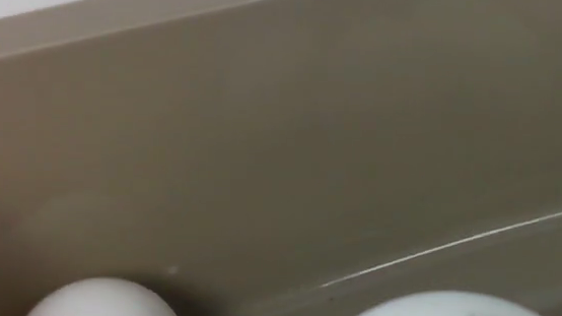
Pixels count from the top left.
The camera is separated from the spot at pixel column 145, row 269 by 0.24 m.
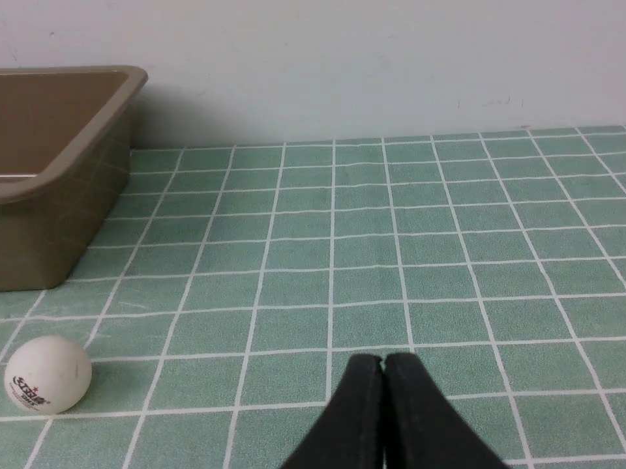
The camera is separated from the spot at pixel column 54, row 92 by 0.52 m.
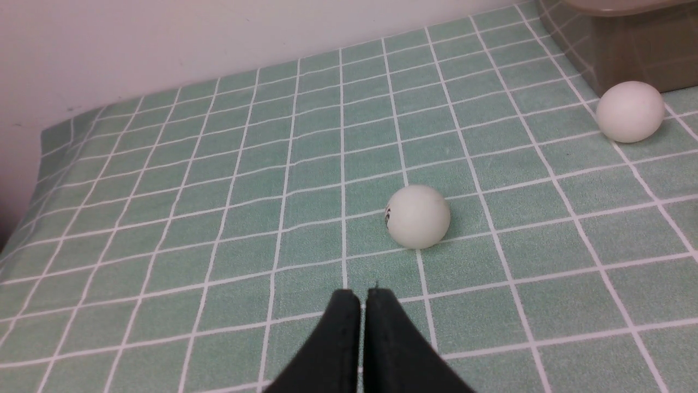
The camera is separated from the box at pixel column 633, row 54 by 0.32 m.
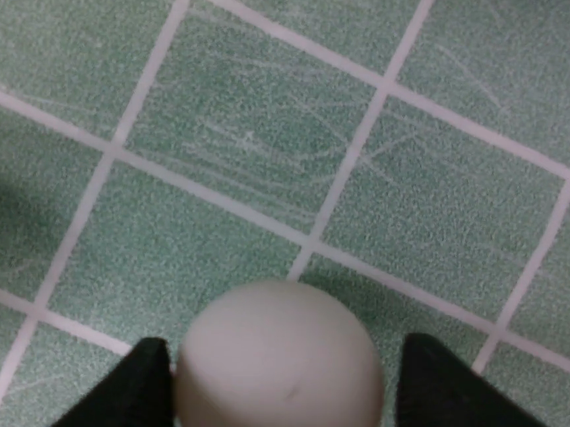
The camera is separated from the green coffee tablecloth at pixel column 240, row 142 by 0.14 m.
